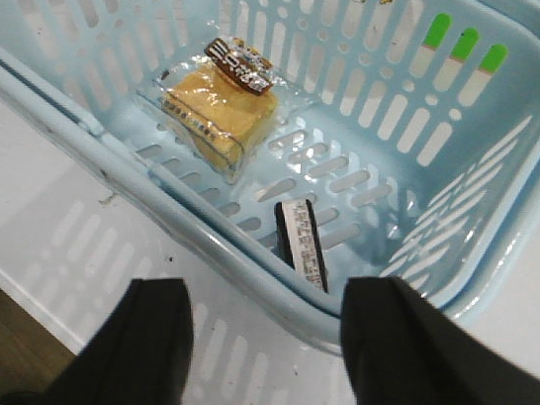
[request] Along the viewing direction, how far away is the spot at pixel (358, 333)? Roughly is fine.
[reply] It's roughly 4 inches from the lens.
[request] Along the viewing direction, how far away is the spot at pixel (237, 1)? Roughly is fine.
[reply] It's roughly 16 inches from the lens.
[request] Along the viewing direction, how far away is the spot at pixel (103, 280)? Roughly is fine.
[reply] It's roughly 15 inches from the lens.
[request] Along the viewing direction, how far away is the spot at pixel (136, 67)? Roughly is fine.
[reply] It's roughly 16 inches from the lens.
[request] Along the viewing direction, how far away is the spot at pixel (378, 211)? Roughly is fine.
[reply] It's roughly 16 inches from the lens.
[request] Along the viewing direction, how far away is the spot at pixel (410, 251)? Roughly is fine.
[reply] It's roughly 13 inches from the lens.
